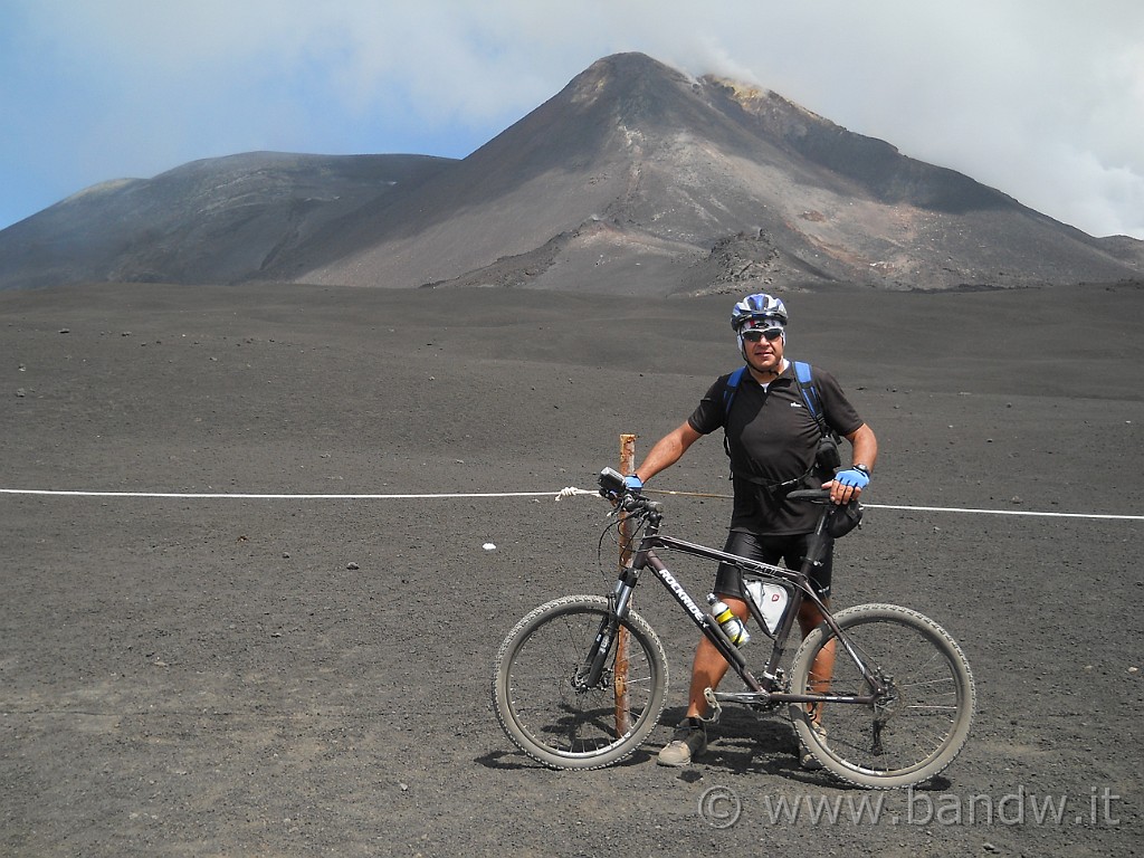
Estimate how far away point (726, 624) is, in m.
4.06
